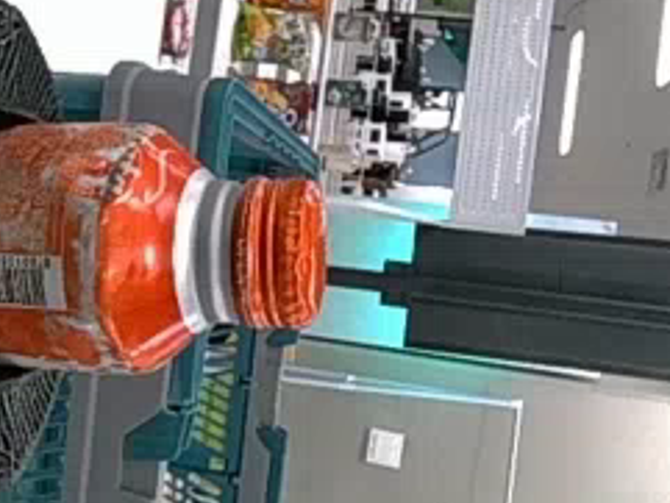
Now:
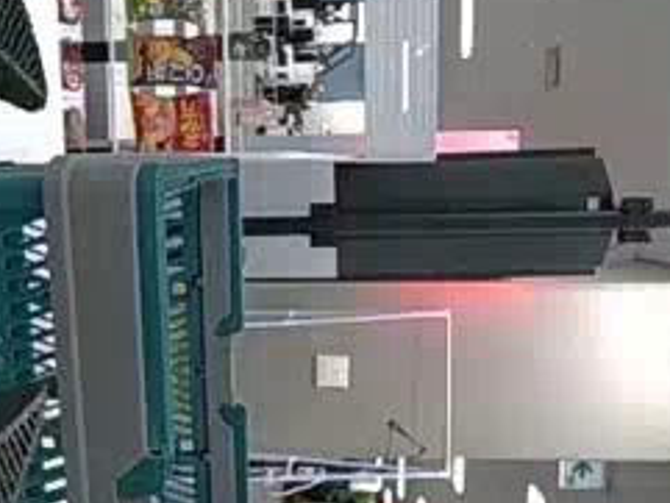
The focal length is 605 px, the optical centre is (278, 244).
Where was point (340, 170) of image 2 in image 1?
[421, 231]
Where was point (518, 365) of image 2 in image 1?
[593, 478]
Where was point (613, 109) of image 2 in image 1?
out of view
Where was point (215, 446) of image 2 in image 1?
[247, 468]
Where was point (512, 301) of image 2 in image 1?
[593, 405]
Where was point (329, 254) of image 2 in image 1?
[399, 316]
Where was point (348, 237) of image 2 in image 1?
[422, 301]
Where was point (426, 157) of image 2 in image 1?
[515, 231]
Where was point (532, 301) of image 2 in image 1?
[615, 408]
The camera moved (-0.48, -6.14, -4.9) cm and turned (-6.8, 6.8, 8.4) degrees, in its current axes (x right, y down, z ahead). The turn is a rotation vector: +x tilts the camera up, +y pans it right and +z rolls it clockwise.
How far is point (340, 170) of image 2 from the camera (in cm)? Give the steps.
Same point in image 1: (421, 231)
Lens distortion: small
Corrected for the turn = (421, 231) rotated by (6.8, -6.8, -8.4) degrees = (340, 144)
Shift in y = 144 - 170 = -26 px
Pixels from centre = 144 - 244 = -100 px
Depth = (focal length × move down - pixels from centre × move ahead) / shift = (605 × (-6.14) - (-100) × (-4.9)) / (-26) = (-3714.7 - 490) / (-26) = -4204.7 / (-26) = 161.7 cm
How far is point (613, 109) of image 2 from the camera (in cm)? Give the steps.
Same point in image 1: out of view, so can't triangulate
Depth ≈ 332.7 cm
